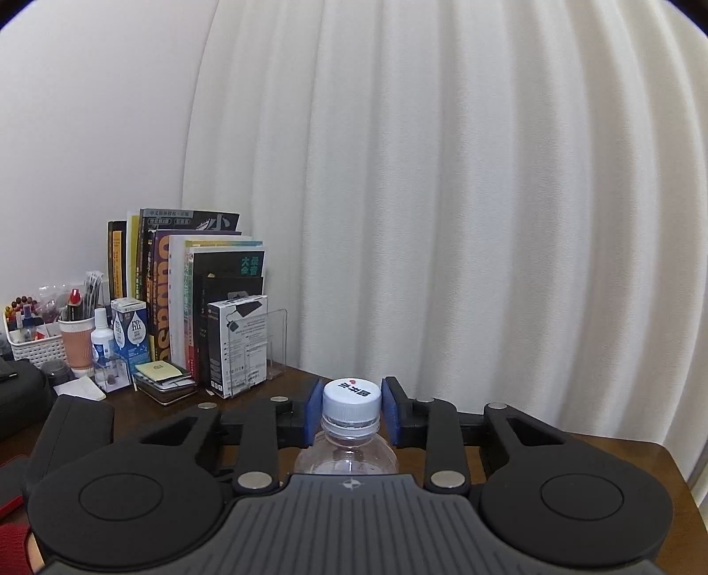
Query: Can you tell how far the surface at 276,233 is from the camera? Answer in a sentence.
Result: It's roughly 63 cm from the lens.
Query: Depth comparison between the surface at 190,278 and the surface at 178,64: which is farther? Answer in a sentence.
Result: That would be the surface at 178,64.
Query: Could you work out the distance between the surface at 178,64 and the surface at 432,81? Answer in a sentence.
Result: It comes to 69 cm.
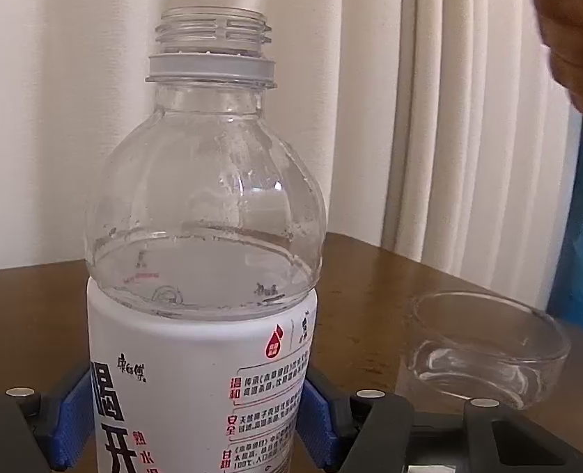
Query: Can you tell how far the surface at 198,365 is from the camera? Answer in a sentence.
Result: It's roughly 11 cm from the lens.
Query: Depth comparison between the surface at 372,270 and the surface at 532,282: which is farther? Answer in a sentence.
Result: That would be the surface at 532,282.
Query: Could you work out the distance between the surface at 532,282 and the surface at 164,347? Answer in a sentence.
Result: It comes to 131 cm.
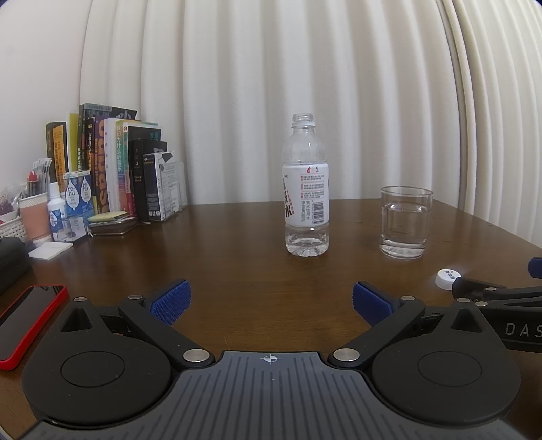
Query: Can you tell how far the surface at 91,372 is from the camera? Answer in a sentence.
Result: It's roughly 5 cm from the lens.
Query: Depth comparison between the surface at 401,227 and the surface at 347,243: which is farther? Answer in a sentence.
Result: That would be the surface at 347,243.
Query: Could you work out the distance between the surface at 347,243 and the surface at 346,328? Answer in a sentence.
Result: It comes to 20 cm.
